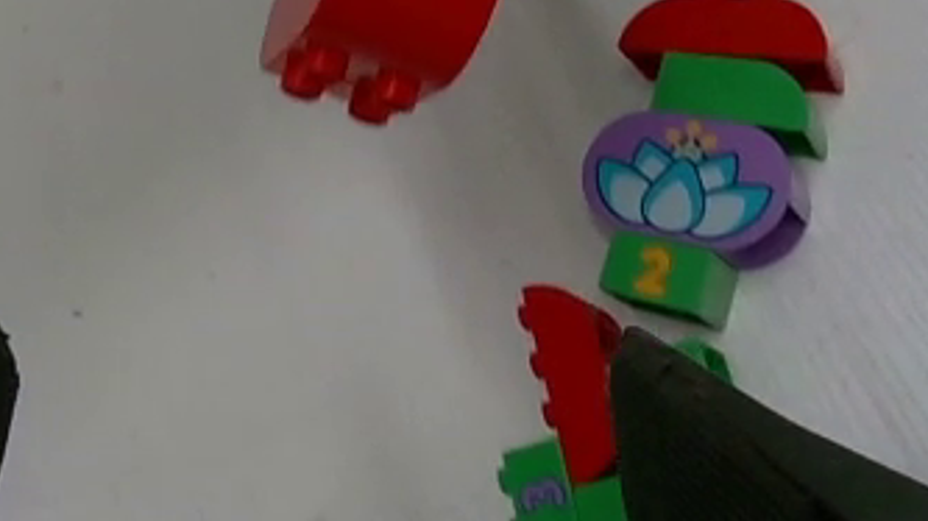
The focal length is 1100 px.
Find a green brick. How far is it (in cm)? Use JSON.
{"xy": [684, 282], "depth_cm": 31.8}
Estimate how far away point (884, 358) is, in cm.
31.4
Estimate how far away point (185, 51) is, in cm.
49.4
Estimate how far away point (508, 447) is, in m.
0.368
